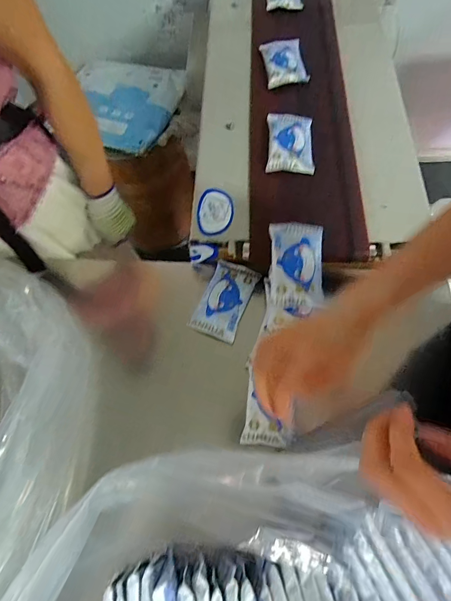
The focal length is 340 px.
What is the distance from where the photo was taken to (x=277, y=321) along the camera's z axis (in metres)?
0.519

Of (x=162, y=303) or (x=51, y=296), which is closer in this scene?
(x=51, y=296)

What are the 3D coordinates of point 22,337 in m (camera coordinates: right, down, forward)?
(-0.321, 0.059, 0.543)

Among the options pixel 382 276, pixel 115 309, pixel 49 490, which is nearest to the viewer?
pixel 382 276

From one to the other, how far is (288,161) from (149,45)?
3.400 feet

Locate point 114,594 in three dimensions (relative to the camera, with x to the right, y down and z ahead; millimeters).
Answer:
(-131, 344, 402)

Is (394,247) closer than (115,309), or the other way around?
(394,247)

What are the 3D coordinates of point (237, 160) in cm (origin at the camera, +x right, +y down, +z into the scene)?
(3.0, -35.4, 86.8)

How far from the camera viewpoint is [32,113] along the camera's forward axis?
1.755 feet

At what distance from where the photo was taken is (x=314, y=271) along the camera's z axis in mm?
546

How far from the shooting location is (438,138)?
66.55 inches

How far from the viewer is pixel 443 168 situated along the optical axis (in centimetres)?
178.8

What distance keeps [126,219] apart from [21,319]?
282 millimetres

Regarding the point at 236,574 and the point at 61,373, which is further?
the point at 61,373

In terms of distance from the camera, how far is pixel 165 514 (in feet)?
1.355

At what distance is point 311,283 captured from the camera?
0.542 metres

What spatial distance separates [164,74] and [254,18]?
38.9 centimetres

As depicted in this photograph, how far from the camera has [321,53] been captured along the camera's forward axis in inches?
31.53

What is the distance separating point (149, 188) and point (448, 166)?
1560mm

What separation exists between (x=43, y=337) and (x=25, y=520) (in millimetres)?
260

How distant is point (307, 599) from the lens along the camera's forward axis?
400 millimetres

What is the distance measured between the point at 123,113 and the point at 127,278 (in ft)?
1.683

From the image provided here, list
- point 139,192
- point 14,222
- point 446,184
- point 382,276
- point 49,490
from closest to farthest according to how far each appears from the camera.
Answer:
point 382,276 < point 49,490 < point 14,222 < point 139,192 < point 446,184
